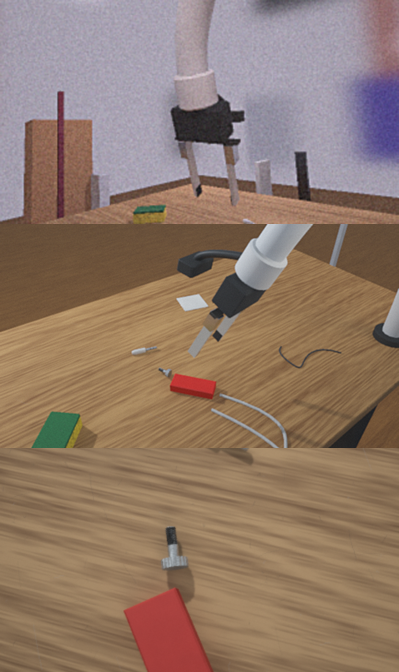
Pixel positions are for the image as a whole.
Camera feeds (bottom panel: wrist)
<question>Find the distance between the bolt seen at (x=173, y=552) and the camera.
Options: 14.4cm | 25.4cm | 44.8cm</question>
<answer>25.4cm</answer>
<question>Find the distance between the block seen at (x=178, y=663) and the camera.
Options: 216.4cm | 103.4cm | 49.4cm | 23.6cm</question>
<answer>23.6cm</answer>
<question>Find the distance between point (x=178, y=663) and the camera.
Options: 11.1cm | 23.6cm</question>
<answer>23.6cm</answer>
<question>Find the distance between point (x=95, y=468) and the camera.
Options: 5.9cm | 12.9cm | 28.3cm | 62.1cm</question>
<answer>28.3cm</answer>
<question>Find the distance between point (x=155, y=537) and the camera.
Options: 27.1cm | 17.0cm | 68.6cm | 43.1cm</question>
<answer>27.1cm</answer>
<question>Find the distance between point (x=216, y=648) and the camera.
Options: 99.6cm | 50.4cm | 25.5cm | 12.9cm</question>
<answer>25.5cm</answer>
